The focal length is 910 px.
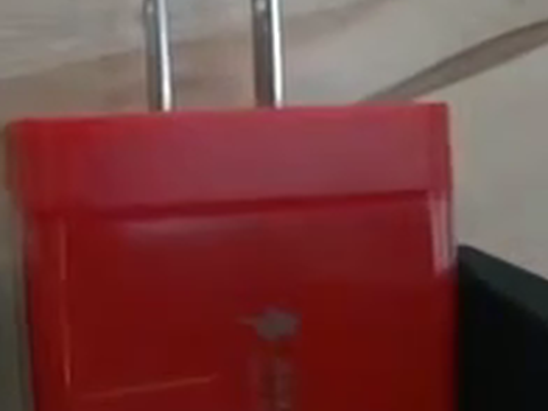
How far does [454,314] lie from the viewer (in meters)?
0.101

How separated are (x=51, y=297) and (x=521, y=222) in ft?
0.235

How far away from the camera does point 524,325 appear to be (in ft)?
0.301

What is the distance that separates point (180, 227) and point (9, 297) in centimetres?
3.1

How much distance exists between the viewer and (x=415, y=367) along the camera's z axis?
0.099m

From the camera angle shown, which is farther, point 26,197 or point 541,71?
point 541,71

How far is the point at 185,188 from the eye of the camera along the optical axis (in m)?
0.089

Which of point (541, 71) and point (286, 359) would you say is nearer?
point (286, 359)

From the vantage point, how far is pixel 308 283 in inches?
3.70

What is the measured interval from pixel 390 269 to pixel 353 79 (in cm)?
3.5

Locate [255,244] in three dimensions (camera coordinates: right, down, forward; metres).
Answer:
(-0.002, 0.004, 0.092)

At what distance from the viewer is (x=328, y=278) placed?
3.73 inches

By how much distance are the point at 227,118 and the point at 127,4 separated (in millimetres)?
30

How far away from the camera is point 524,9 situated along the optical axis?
130 mm

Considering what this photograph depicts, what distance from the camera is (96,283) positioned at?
87 mm

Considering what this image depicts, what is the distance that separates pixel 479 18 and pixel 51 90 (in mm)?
60

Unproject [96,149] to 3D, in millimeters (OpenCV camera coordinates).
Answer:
(-17, -5, 86)

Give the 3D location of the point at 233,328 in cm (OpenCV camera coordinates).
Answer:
(-0.4, 1.2, 9.2)

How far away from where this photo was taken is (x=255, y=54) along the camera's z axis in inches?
4.61
